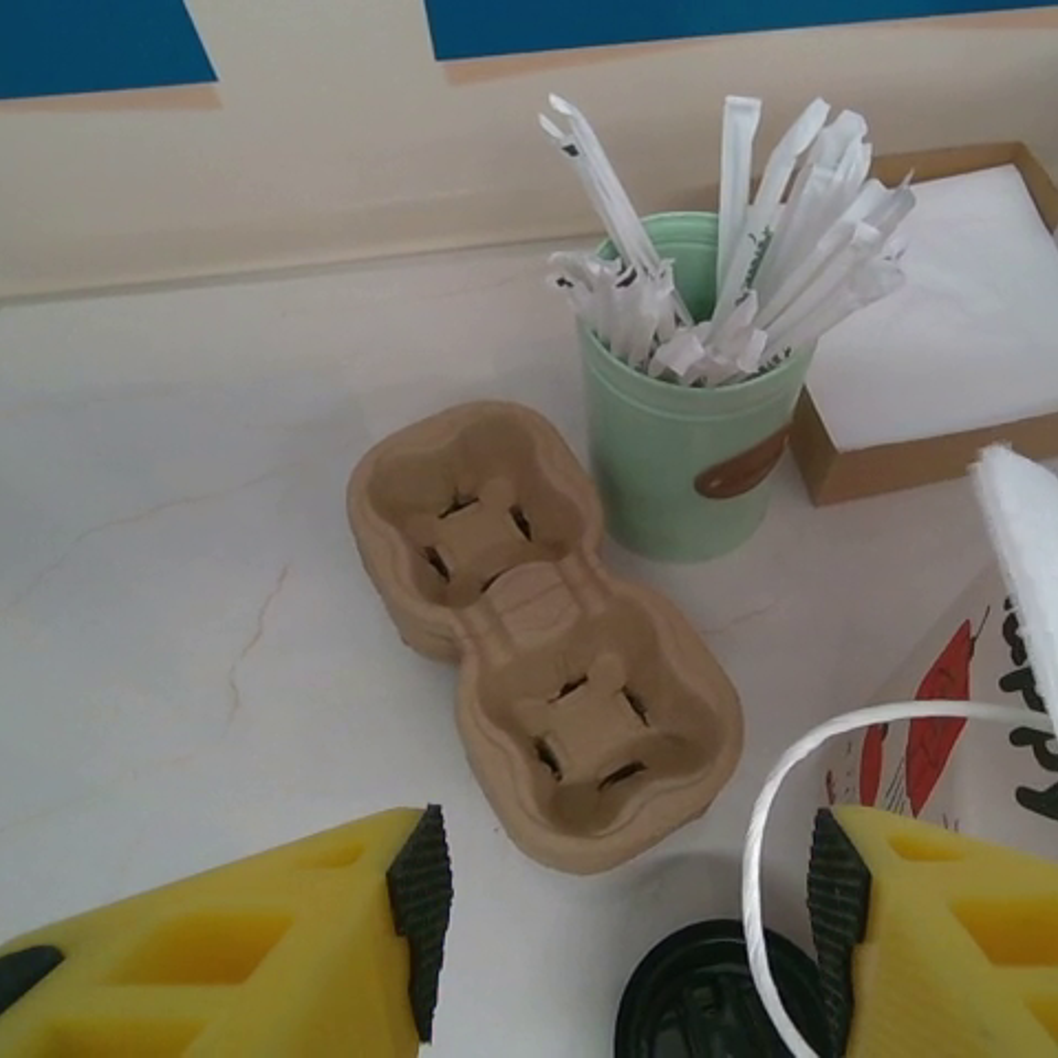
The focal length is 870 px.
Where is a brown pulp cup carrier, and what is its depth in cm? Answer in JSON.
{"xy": [596, 704], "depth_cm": 39.2}
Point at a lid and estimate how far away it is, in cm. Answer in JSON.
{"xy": [693, 1003], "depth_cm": 34.1}
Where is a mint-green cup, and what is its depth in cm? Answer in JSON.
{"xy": [684, 457], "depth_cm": 39.2}
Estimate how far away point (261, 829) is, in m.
0.417
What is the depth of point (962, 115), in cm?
58.2
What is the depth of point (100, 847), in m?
0.414
